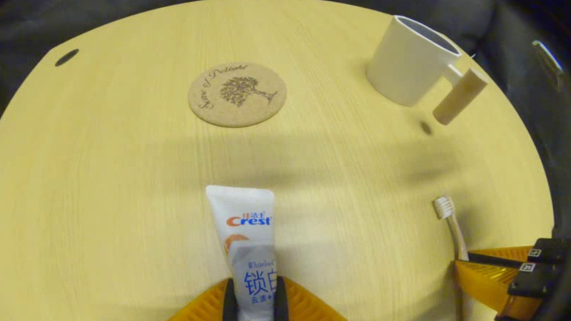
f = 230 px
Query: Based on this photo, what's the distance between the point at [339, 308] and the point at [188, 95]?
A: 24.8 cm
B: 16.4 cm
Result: A
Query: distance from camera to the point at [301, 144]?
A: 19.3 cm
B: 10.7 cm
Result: A
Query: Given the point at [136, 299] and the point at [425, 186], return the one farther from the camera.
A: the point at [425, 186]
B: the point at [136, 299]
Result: A
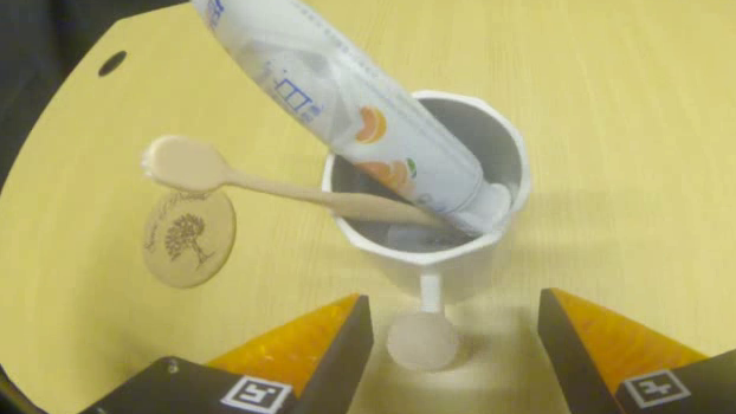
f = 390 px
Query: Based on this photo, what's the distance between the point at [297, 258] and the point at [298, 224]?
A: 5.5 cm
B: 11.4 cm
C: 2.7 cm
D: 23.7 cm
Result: C
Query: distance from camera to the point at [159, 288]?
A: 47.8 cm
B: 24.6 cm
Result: B
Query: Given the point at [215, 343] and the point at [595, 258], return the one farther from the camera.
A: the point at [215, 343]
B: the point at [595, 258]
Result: A
